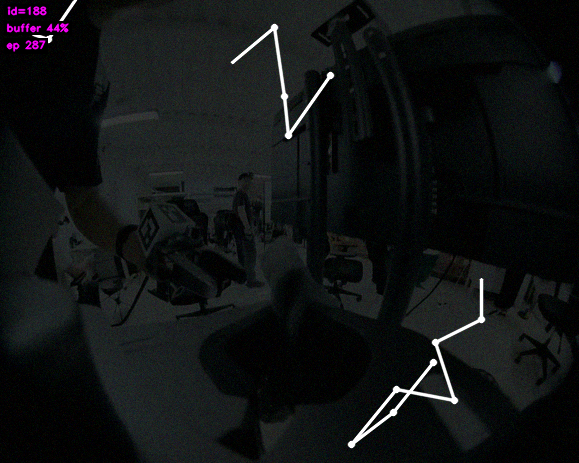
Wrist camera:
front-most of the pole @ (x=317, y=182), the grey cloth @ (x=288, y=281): The grey cloth.
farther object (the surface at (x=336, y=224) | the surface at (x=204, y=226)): The surface at (x=204, y=226).
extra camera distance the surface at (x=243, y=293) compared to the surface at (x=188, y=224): 59.6 inches.
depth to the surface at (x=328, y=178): 15.4 inches.
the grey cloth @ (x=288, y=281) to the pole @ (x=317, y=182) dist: 10.8 inches.
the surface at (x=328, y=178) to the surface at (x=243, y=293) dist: 72.8 inches.
